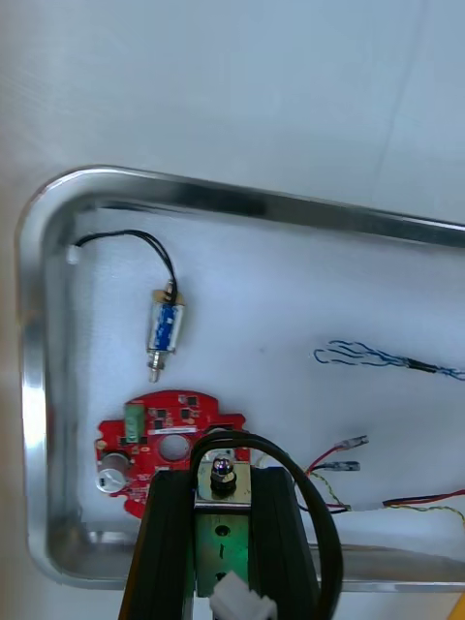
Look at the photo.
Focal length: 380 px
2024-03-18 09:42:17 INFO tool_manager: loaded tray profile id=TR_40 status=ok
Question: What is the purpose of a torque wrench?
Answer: A torque wrench is used to tighten a fastener to a specified torque.

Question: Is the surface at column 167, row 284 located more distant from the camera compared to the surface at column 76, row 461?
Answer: No.

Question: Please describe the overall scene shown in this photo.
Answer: A shiny metal tray with rounded corners rests on a pale surface and holds several electronic parts. These include a circuit board, a small cylindrical component with dark leads, and several coloured wires. A dark gripper with a looping black cable extends into view from the bottom edge.

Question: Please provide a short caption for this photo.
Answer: Electronic parts in a metal tray beneath a gripper

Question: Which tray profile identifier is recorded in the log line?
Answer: The recorded tray profile identifier is TR_40.

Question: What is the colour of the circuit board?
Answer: Mostly red

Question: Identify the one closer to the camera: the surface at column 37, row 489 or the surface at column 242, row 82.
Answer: surface at column 242, row 82

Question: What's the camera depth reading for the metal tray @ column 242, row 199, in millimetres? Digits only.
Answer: 158

